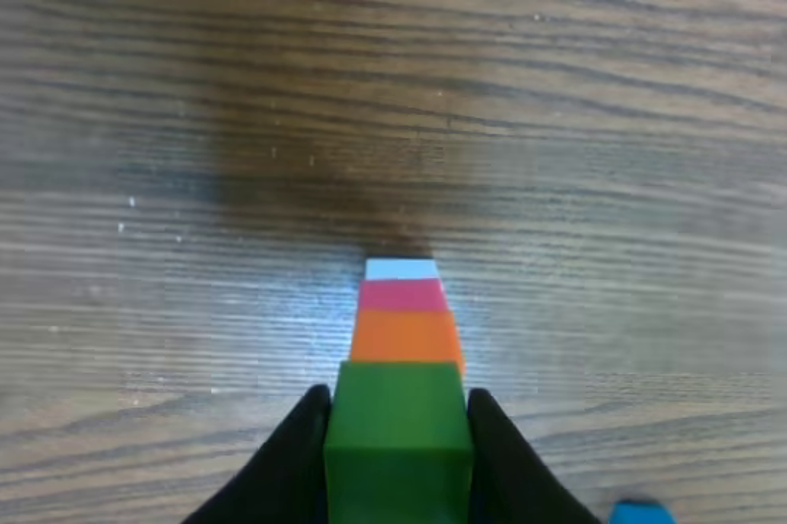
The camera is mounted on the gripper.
With view-space z negative in front of the camera, would the pale cube @ (401,270) or the green cube @ (398,424) have a z of smaller magnitude? Pick the green cube @ (398,424) or the pale cube @ (401,270).
(A) the pale cube (B) the green cube
(B)
Once the picture is rotated 180 degrees, which would have the larger top-origin y pixel value, the pale cube @ (401,270) or the green cube @ (398,424)?
(A) the pale cube (B) the green cube
(A)
If this were one lens of a stereo pair, which would show the larger disparity between left and right images: the green cube @ (398,424) or the pale cube @ (401,270)?
(A) the green cube (B) the pale cube
(A)
